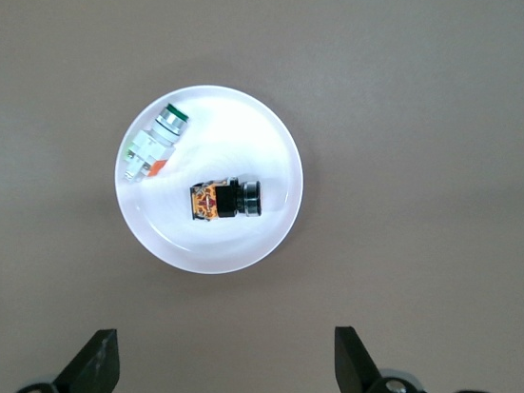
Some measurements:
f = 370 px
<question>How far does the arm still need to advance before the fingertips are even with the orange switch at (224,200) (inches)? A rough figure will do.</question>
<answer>Approx. 7 inches.</answer>
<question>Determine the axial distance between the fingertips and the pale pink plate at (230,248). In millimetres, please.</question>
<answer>Looks like 219 millimetres.</answer>
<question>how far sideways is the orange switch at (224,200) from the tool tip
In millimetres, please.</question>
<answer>Just about 11 millimetres left.</answer>
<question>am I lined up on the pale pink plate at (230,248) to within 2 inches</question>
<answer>Yes.</answer>
